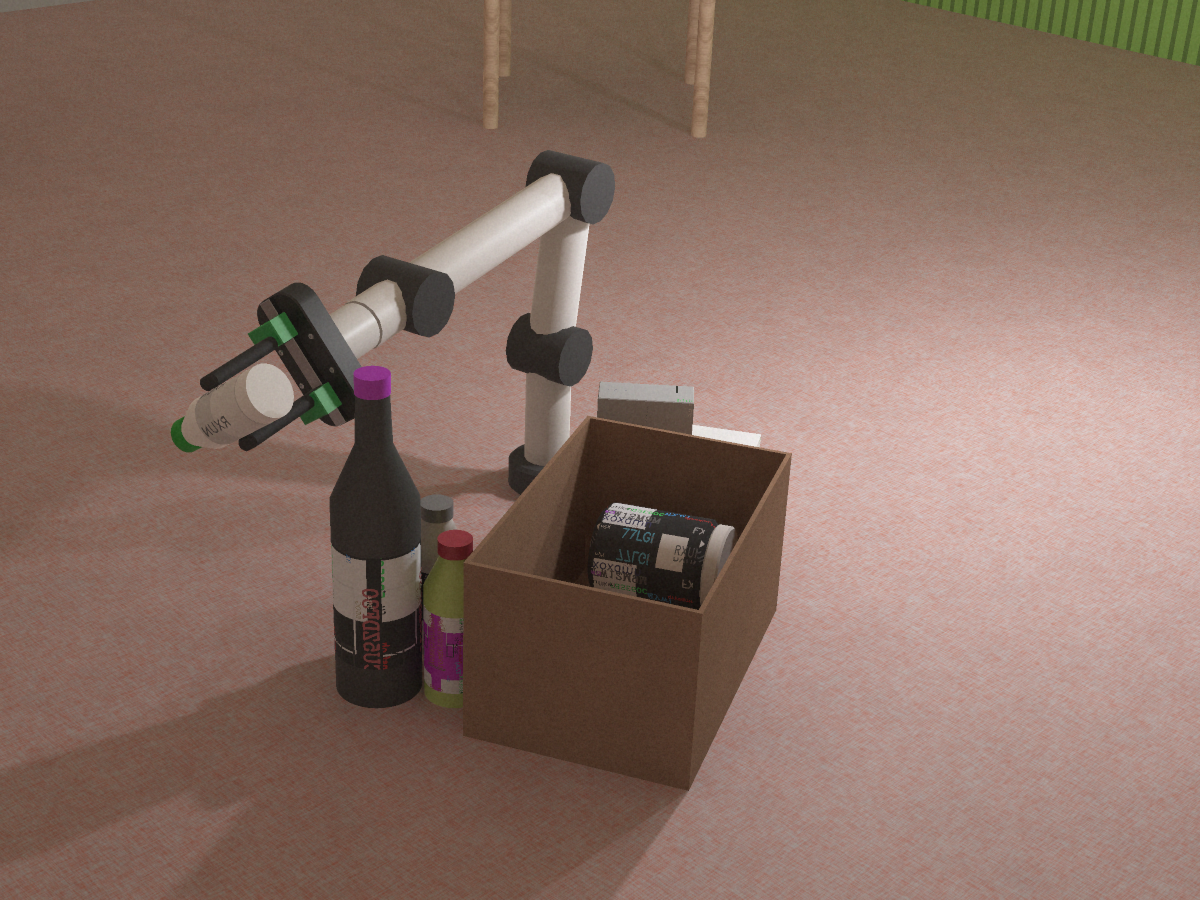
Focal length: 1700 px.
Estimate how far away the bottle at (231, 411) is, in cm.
136.6
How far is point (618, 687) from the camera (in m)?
1.367
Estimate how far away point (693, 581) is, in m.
1.521
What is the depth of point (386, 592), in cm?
142.3
